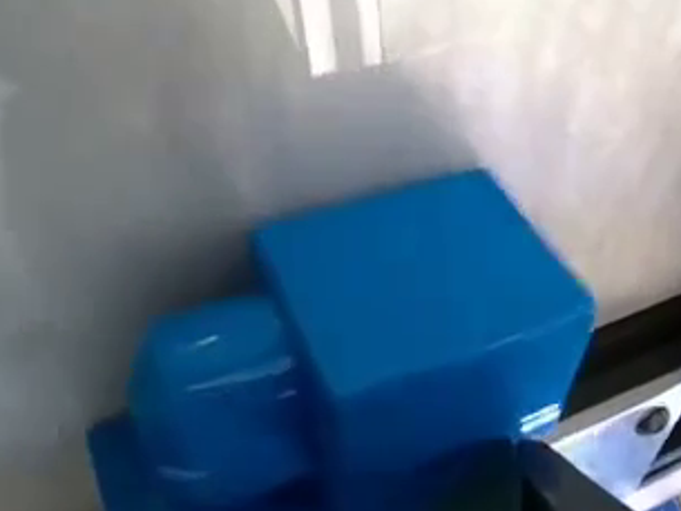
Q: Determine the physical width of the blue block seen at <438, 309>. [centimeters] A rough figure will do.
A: around 4 cm
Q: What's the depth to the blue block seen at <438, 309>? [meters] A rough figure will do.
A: around 0.09 m
